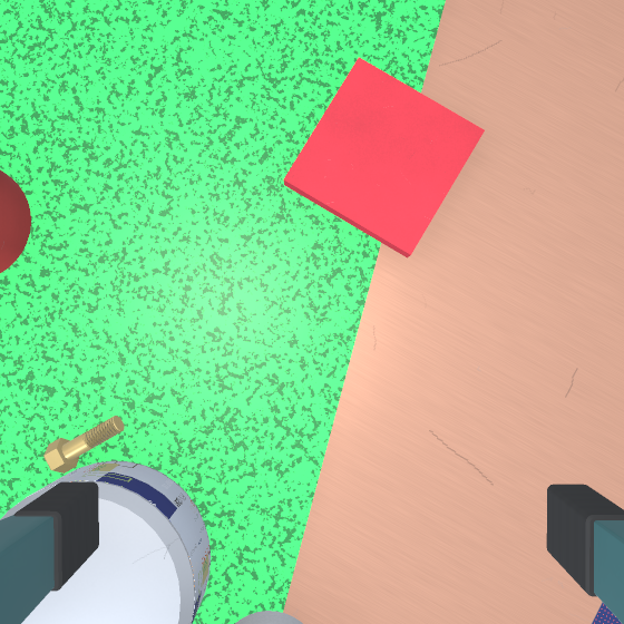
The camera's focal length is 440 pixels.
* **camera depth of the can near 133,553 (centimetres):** 16
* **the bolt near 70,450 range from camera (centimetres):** 19
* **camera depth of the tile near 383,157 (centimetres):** 20
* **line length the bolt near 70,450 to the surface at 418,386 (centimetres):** 16
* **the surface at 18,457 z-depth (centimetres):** 20
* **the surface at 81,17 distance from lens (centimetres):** 21
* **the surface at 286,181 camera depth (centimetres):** 20
